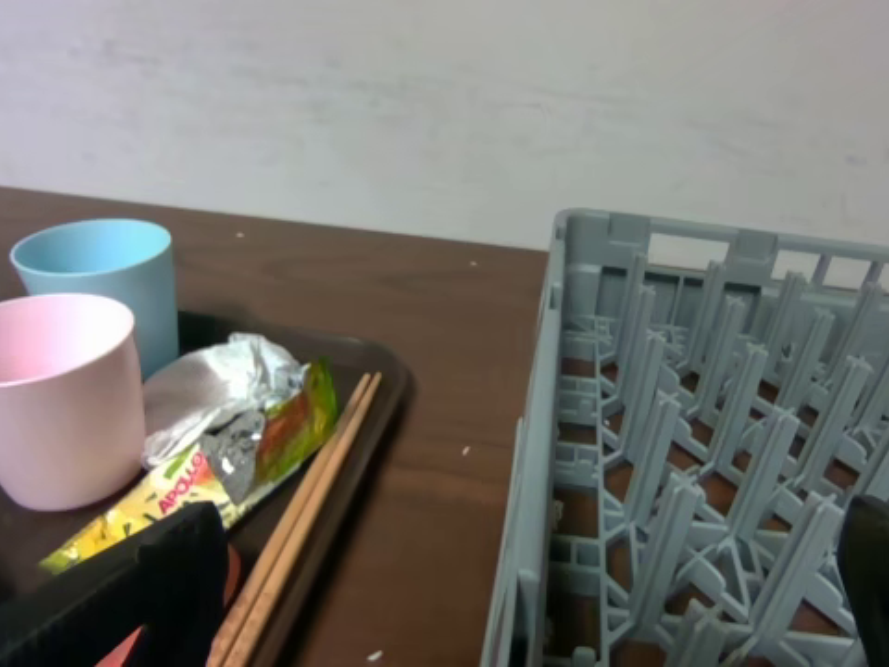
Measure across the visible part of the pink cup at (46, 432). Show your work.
True span ≈ 9.9 cm
Edges: (46, 295), (46, 508)
Span in the image = 508 − 295 = 213 px
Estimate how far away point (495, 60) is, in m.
0.528
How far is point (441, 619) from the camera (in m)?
0.259
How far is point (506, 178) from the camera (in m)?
0.581
